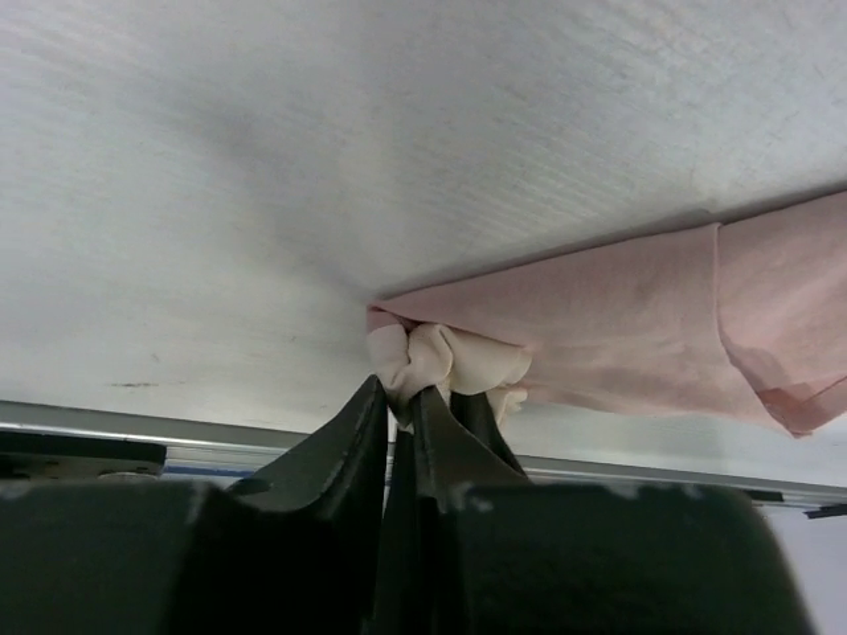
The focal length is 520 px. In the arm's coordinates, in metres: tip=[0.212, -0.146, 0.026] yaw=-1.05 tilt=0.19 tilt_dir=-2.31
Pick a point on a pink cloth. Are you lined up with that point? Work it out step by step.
Pink cloth: pixel (716, 320)
Going straight down, the gripper lands at: (401, 329)
Error right in the picture ≈ 0.087 m
Error up in the picture ≈ 0.015 m
Picture right, in the arm's axes = (cos(yaw), sin(yaw)) = (cos(-1.05), sin(-1.05)) = (0.498, -0.867)
Picture up, in the arm's axes = (-sin(yaw), cos(yaw)) = (0.867, 0.498)
Move = error right × picture right + error up × picture up = 0.087 × (0.498, -0.867) + 0.015 × (0.867, 0.498) = (0.056, -0.068) m
Target = tip + move = (0.212, -0.146) + (0.056, -0.068) = (0.268, -0.214) m
Distance to move = √(0.056² + (-0.068)²) = 0.088 m
Lined up (within 0.02 m)? 0.088 ≥ 0.02, so no
